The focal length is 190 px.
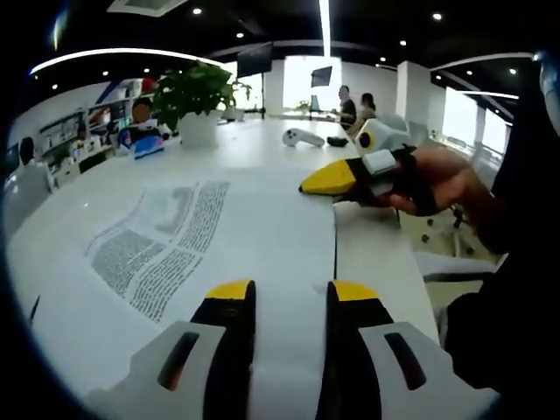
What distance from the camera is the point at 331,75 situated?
85.99 inches

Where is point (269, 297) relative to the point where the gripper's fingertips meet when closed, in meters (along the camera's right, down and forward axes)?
(-0.011, 0.014, -0.007)

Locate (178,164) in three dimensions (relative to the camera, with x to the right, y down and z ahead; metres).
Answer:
(-0.282, -0.102, 0.406)

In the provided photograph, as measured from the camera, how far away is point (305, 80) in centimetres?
425.1

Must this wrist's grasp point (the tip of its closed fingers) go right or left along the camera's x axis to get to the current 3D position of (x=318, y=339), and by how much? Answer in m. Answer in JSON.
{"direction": "right", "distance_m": 0.020}

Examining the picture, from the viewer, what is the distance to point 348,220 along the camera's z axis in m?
0.212

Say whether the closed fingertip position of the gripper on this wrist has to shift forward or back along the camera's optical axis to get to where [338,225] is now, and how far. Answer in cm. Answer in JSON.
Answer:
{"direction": "forward", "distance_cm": 7.9}

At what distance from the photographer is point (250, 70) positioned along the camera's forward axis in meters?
1.633

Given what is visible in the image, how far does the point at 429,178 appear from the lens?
0.567ft

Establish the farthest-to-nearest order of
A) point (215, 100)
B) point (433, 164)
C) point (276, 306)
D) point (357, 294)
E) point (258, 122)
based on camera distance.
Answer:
point (258, 122) → point (215, 100) → point (433, 164) → point (276, 306) → point (357, 294)

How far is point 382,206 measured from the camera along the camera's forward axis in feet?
0.647

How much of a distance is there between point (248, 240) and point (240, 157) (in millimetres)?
327

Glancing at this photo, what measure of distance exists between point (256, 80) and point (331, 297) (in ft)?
16.405

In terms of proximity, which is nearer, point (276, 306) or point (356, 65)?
point (276, 306)

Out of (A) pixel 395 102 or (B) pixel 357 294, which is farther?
(A) pixel 395 102

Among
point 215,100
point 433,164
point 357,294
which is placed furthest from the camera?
point 215,100

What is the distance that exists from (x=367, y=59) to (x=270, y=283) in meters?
6.180

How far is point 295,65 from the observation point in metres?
4.111

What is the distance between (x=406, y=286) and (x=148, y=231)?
269 millimetres

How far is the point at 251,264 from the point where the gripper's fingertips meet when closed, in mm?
30

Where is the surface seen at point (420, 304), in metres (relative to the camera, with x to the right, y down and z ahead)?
(0.108, 0.081, 0.105)

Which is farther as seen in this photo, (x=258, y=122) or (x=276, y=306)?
(x=258, y=122)

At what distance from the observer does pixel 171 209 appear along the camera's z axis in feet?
0.648

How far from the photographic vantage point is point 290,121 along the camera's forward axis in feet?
4.847

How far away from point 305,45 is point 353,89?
1.839 m

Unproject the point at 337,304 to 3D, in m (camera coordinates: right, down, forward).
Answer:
(0.024, 0.049, 0.079)

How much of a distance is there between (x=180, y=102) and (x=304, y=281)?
60.9cm
